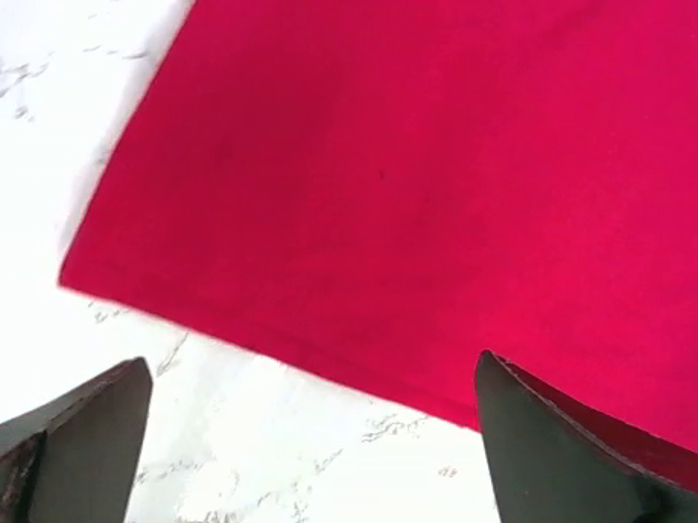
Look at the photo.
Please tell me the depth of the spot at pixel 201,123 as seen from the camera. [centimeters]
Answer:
about 21.6 centimeters
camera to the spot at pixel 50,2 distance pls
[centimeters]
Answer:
about 19.5 centimeters
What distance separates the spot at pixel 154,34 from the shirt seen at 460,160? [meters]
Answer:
about 0.128 meters
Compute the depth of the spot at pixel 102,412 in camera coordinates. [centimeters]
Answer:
about 11.3 centimeters
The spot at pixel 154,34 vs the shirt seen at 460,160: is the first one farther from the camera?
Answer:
no
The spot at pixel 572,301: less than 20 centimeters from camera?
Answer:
no
